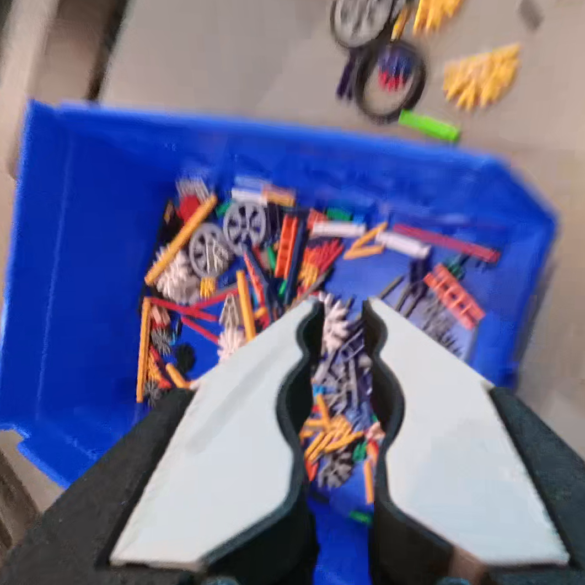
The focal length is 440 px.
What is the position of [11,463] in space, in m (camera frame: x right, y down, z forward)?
(-0.307, 0.197, 0.516)

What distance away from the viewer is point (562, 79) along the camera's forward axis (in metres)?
0.217

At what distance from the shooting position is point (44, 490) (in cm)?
46.7

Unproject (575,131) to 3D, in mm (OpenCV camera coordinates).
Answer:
(139, -76, 211)

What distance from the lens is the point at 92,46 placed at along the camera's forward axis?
45.1 cm

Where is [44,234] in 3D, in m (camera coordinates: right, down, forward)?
(-0.153, -0.032, 0.313)

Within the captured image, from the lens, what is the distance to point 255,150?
0.728ft

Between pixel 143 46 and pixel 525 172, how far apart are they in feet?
1.072

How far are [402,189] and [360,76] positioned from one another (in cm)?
11.4

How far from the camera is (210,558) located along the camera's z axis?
0.060m

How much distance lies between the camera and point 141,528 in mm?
66

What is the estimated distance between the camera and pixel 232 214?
12.95 inches

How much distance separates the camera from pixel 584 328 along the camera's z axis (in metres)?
0.199

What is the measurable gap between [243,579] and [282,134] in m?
0.160

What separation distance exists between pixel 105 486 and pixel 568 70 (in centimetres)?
25.8

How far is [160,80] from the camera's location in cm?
39.5
